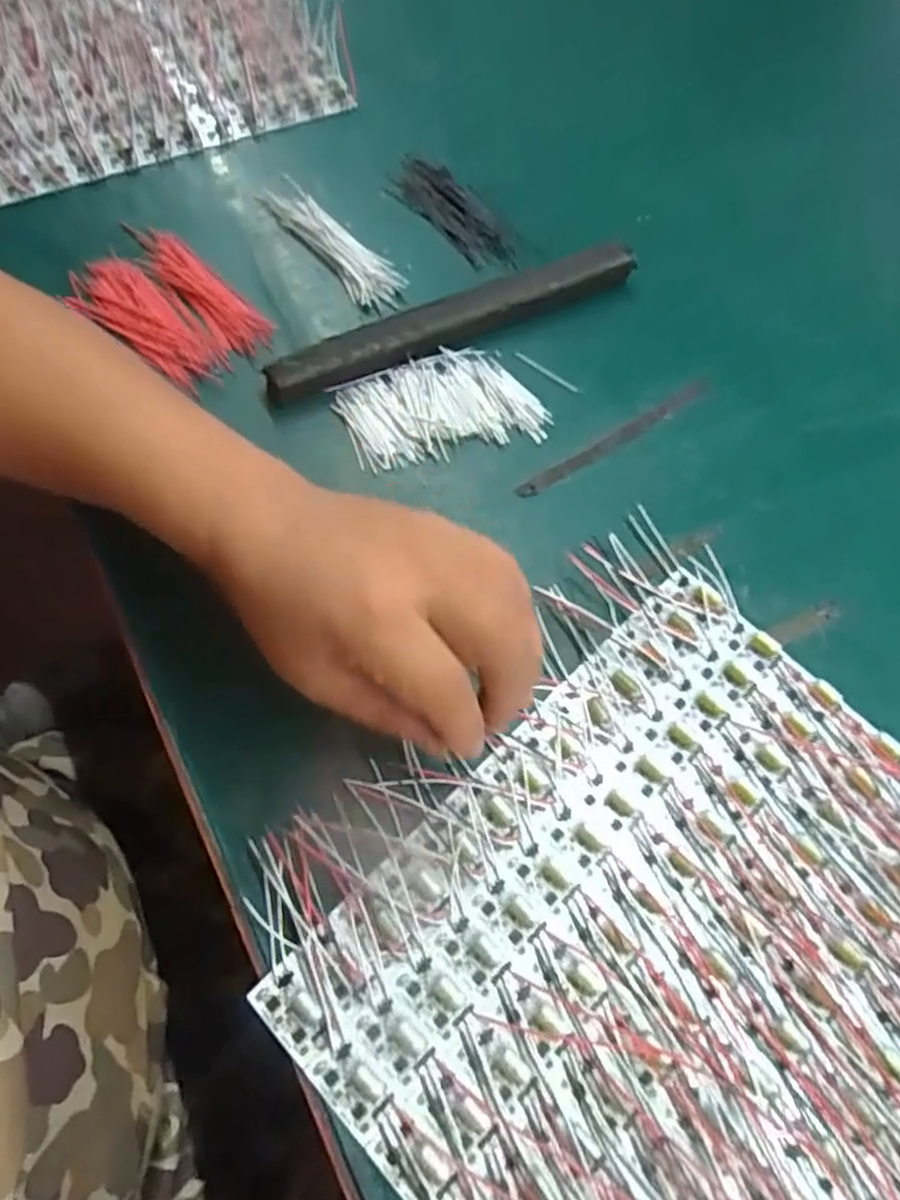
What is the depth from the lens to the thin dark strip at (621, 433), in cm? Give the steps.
Edge pixels: (518, 496), (703, 387)
True size parallel to the image plane ≈ 12.0 cm
Size in the image = √((703 - 518)² + (496 - 387)²) = 215 px
Focal length ≈ 730 px
Depth = focal length × true size / size in the image = 730 × 12.0 / 215 = 40.7 cm
